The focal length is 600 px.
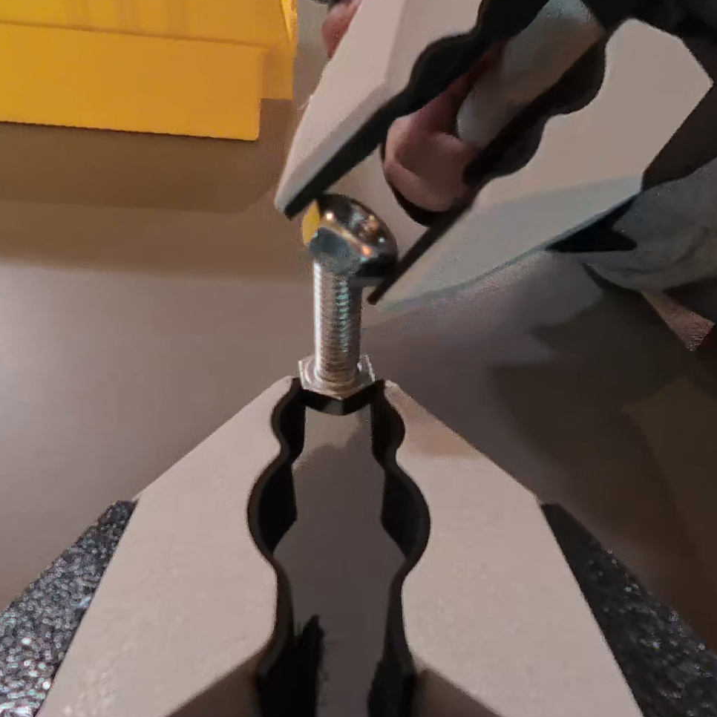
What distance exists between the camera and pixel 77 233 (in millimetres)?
288

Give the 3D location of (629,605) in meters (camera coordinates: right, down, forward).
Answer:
(0.035, 0.033, 0.075)

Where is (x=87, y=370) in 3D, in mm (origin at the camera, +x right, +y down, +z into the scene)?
(-103, 7, 226)

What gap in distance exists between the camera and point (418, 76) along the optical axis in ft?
0.392

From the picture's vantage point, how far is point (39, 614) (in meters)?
0.070

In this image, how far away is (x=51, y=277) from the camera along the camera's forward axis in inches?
10.35

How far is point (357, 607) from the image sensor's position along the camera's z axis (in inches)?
6.69

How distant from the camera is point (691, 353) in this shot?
0.278m

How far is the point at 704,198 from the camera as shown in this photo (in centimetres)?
24.5

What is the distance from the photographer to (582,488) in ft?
0.703

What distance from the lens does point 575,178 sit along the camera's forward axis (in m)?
0.128
